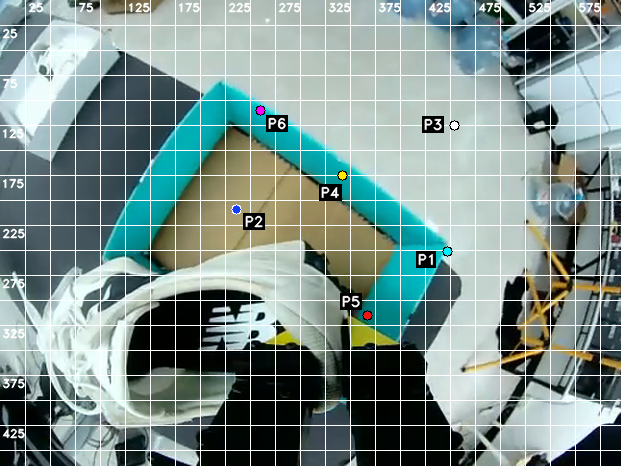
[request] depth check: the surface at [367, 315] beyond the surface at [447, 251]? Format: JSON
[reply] {"answer": false}
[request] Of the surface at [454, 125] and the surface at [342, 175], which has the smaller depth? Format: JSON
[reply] {"answer": "surface at [342, 175]"}
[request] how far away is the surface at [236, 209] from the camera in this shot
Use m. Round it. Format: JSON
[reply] {"answer_m": 0.44}
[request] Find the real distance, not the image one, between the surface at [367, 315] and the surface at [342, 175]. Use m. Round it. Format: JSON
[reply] {"answer_m": 0.25}
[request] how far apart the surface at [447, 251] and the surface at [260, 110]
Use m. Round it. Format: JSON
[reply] {"answer_m": 1.48}
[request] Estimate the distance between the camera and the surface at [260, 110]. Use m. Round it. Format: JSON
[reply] {"answer_m": 0.31}
